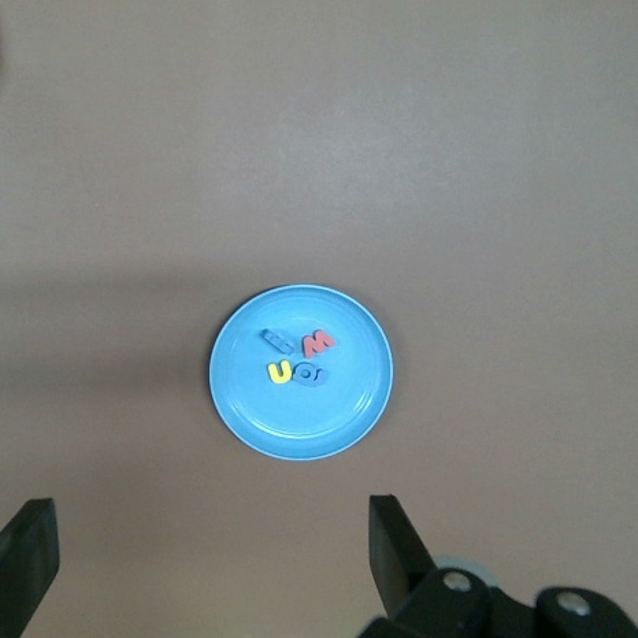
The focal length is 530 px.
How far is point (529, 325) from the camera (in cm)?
58.1
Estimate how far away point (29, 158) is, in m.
0.56
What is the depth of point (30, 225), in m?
0.57
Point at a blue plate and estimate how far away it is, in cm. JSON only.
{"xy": [311, 415], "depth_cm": 59.8}
